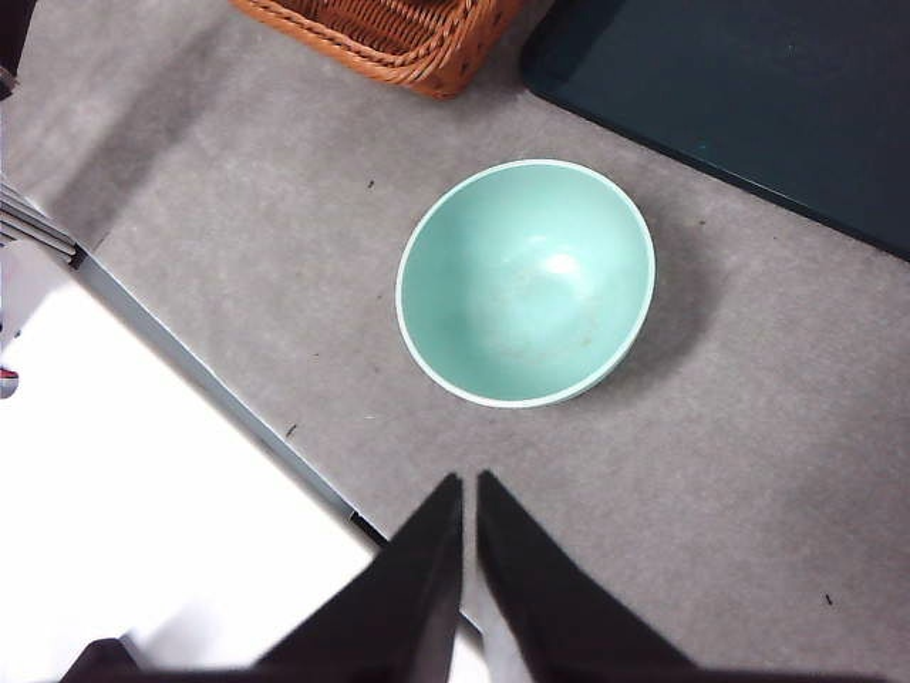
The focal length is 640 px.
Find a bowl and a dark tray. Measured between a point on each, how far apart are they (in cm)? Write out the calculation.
Bowl: at (526, 279), depth: about 34.5 cm
Dark tray: at (740, 86), depth: about 34.0 cm
Offset across the image: about 15.1 cm
Depth offset = 34.5 - 34.0 = 0.5 cm
Total distance = sqrt(offset across the image^2 + depth offset^2) = sqrt(15.1^2 + 0.5^2) = 15.1 cm
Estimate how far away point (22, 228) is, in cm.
47.0
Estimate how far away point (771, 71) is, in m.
0.337
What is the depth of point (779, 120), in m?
0.327
